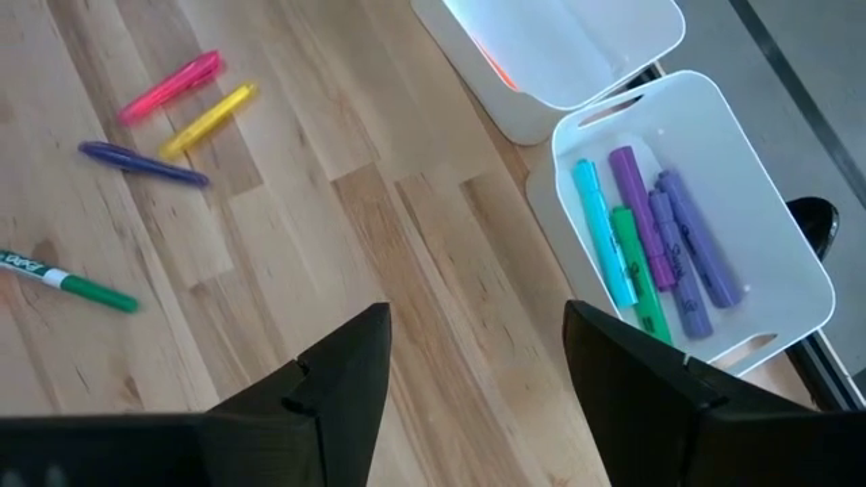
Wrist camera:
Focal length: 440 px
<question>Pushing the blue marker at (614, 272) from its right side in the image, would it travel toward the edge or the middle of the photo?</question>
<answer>the middle</answer>
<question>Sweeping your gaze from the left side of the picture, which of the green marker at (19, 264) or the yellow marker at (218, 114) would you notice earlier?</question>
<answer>the green marker</answer>
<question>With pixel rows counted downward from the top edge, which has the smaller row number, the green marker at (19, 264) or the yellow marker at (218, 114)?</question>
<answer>the yellow marker</answer>
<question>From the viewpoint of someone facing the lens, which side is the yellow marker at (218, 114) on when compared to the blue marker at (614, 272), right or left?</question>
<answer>right</answer>
